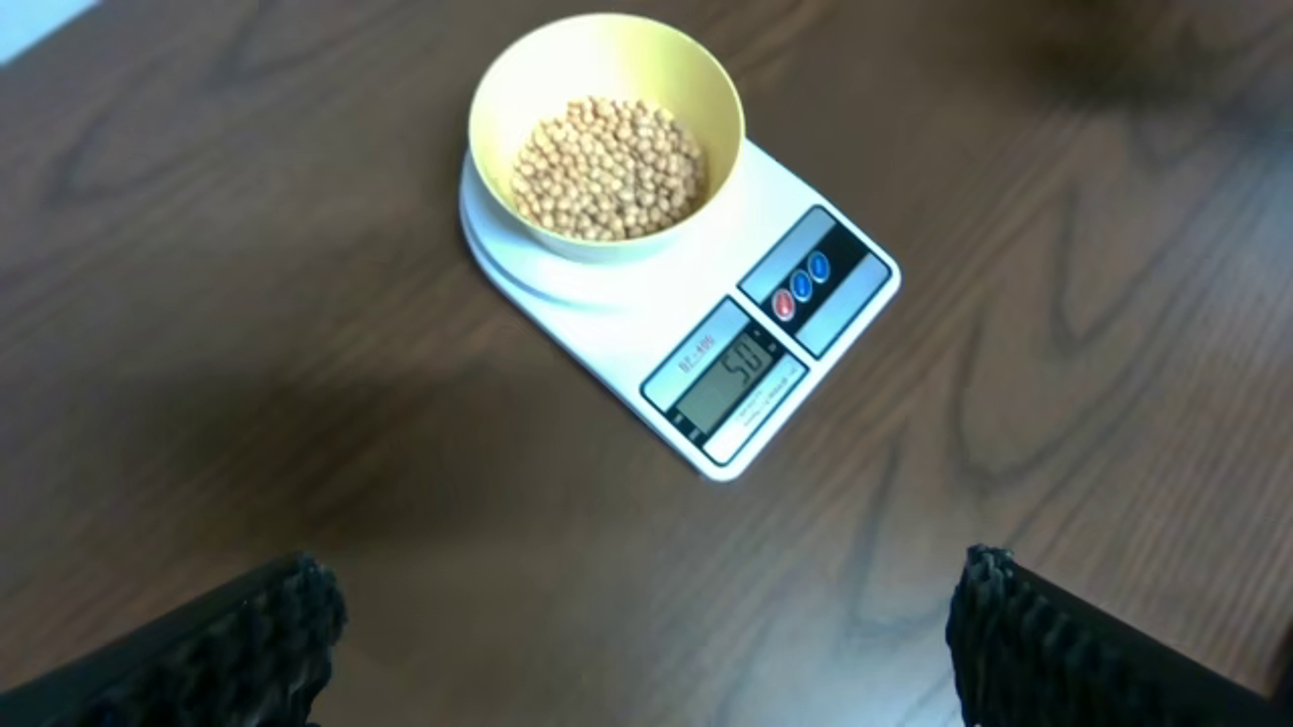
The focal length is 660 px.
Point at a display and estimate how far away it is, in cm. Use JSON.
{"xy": [738, 370], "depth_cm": 31.6}
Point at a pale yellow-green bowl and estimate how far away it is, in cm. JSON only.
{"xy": [617, 57], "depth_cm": 31.7}
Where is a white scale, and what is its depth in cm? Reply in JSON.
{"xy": [712, 326], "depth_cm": 32.0}
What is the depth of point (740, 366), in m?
0.32
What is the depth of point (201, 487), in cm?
30.6
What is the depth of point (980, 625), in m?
0.09
